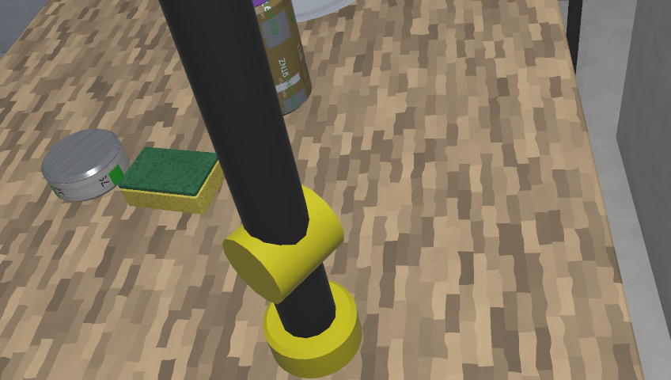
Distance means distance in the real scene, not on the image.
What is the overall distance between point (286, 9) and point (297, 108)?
11.4 centimetres

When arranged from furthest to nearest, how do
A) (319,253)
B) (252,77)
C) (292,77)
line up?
(292,77) → (319,253) → (252,77)

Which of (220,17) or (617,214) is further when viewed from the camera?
(617,214)

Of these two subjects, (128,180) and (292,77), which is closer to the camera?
(128,180)

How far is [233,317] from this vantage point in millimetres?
560

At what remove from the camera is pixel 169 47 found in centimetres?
90.0

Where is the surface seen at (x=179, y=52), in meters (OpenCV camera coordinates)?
(-0.077, -0.068, 0.331)

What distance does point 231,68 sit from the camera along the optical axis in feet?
1.070

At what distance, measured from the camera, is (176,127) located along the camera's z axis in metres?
0.768

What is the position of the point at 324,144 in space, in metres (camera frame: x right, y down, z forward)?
(-0.012, -0.048, 0.700)

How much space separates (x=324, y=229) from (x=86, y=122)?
484 mm

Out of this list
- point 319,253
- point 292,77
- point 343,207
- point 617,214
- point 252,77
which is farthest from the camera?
point 617,214

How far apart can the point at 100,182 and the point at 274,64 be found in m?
0.216

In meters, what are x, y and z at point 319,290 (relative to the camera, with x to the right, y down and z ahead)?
(-0.011, 0.070, 0.466)

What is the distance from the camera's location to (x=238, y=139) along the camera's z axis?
1.171 ft

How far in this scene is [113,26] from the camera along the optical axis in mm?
971

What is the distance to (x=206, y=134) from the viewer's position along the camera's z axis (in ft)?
2.451

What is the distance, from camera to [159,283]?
60.2 cm

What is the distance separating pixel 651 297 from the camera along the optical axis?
1374 mm

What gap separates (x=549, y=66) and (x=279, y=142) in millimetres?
457

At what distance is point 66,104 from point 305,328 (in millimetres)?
523

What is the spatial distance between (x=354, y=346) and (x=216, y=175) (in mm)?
249
